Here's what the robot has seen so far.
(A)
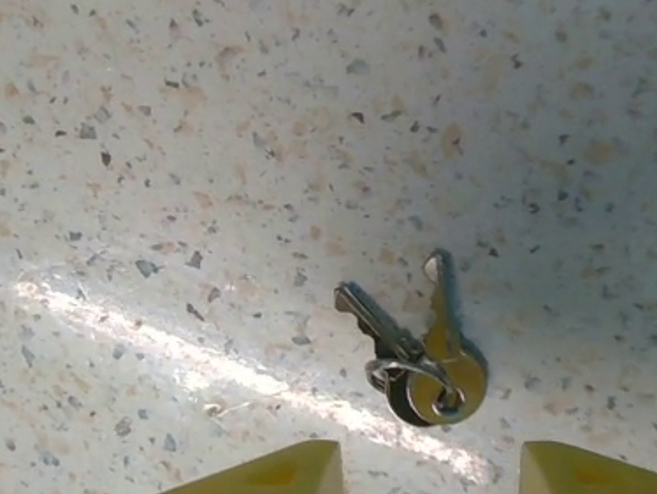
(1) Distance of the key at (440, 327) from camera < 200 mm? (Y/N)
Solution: Y
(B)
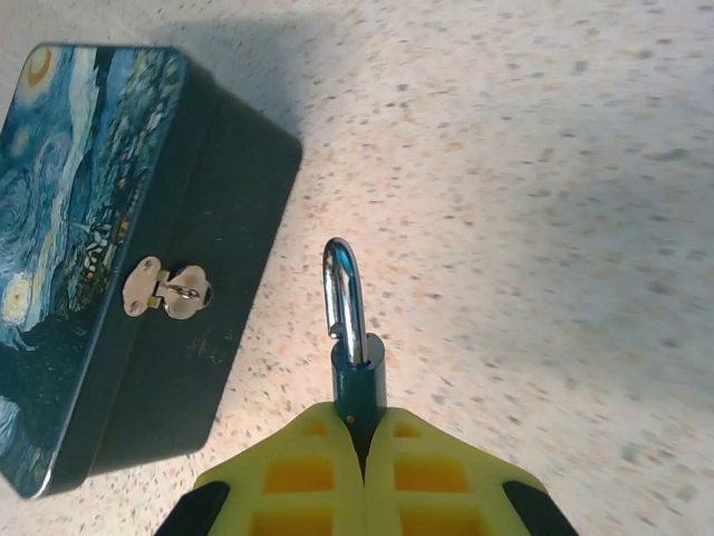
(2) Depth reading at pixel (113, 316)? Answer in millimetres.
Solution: approx. 153 mm
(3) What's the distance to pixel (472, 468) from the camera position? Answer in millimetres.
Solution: approx. 67 mm
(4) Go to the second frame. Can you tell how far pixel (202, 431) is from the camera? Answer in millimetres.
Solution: approx. 211 mm
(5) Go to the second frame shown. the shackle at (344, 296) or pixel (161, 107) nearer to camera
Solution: the shackle at (344, 296)
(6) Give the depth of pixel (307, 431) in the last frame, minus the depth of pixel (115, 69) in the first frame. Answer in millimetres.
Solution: -45 mm
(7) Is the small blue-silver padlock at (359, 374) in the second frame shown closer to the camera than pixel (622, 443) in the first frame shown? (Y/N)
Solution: Y
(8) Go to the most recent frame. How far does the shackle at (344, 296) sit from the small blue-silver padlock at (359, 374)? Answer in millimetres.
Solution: approx. 15 mm
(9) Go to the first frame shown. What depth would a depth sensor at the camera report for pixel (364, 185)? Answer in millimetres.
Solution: approx. 119 mm
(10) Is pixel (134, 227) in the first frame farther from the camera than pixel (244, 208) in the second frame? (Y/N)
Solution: N
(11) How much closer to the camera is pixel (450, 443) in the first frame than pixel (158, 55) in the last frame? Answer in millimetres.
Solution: 32 mm
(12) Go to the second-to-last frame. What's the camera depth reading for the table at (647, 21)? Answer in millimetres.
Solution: approx. 102 mm
